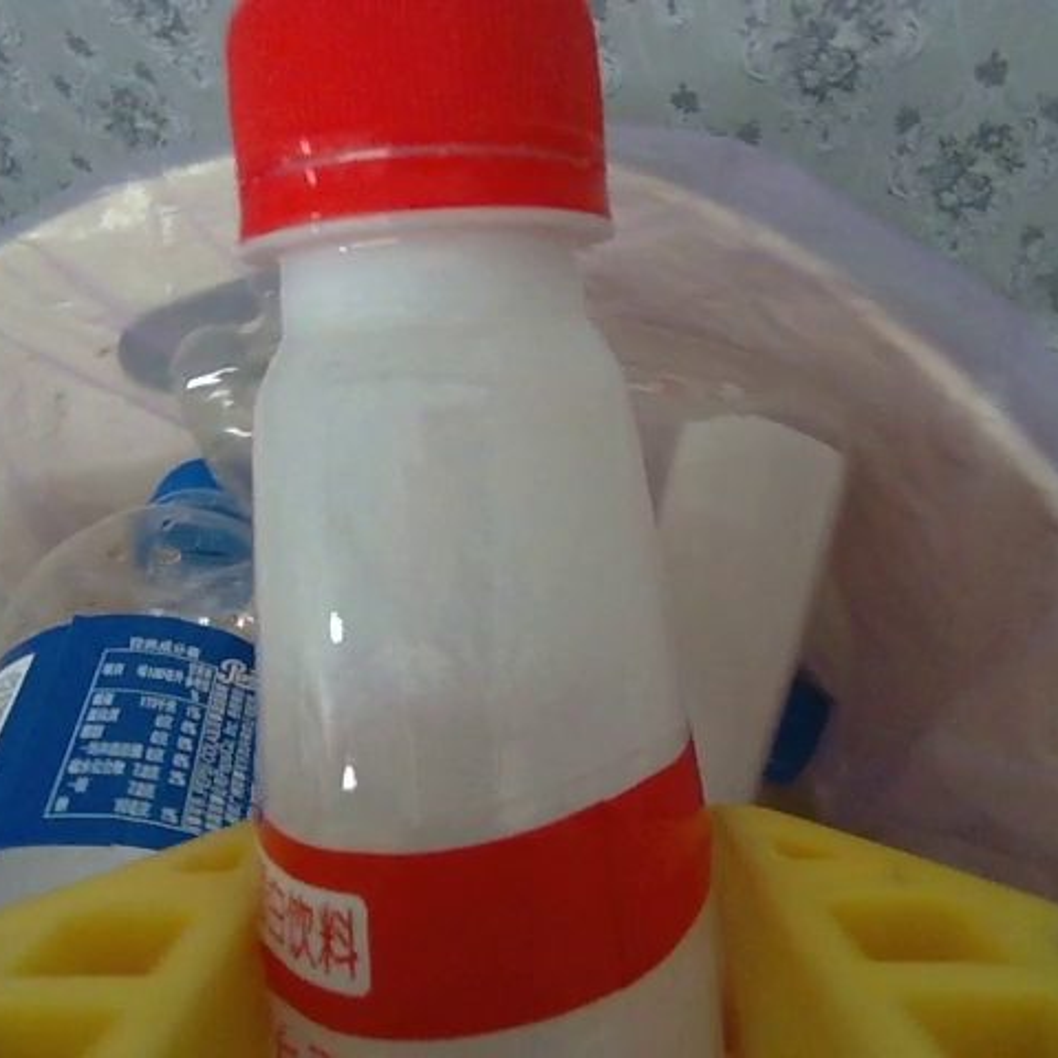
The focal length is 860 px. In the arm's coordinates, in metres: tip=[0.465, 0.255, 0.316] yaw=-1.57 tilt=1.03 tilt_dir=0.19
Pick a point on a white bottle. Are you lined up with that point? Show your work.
White bottle: pixel (457, 664)
Going straight down, the gripper lands at: (510, 855)
Offset right in the picture ≈ 0.008 m (measured parallel to the ground, though from here the point appears left of the landing spot)
Offset up in the picture ≈ 0.006 m
Picture right, in the arm's axes = (cos(yaw), sin(yaw)) = (cos(-1.57), sin(-1.57)) = (0.001, -1.000)
Picture up, in the arm's axes = (-sin(yaw), cos(yaw)) = (1.000, 0.001)
Move = offset right · picture right + offset up · picture up = 0.008 · (0.001, -1.000) + 0.006 · (1.000, 0.001) = (0.006, -0.008) m
Goal = tip + move = (0.465, 0.255) + (0.006, -0.008) = (0.471, 0.247) m
Length of the move = √(0.006² + (-0.008)²) = 0.010 m
Lined up (within 0.02 m)? 0.010 < 0.02, so yes
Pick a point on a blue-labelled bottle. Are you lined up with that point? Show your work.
Blue-labelled bottle: pixel (104, 739)
Going straight down, the gripper lands at: (510, 855)
Offset right in the picture ≈ -0.060 m
Offset up in the picture ≈ 0.020 m
Picture right, in the arm's axes = (cos(yaw), sin(yaw)) = (cos(-1.57), sin(-1.57)) = (0.001, -1.000)
Picture up, in the arm's axes = (-sin(yaw), cos(yaw)) = (1.000, 0.001)
Move = offset right · picture right + offset up · picture up = -0.060 · (0.001, -1.000) + 0.020 · (1.000, 0.001) = (0.020, 0.060) m
Goal = tip + move = (0.465, 0.255) + (0.020, 0.060) = (0.485, 0.315) m
Length of the move = √(0.020² + 0.060²) = 0.063 m
Lined up (within 0.02 m)? 0.063 ≥ 0.02, so no
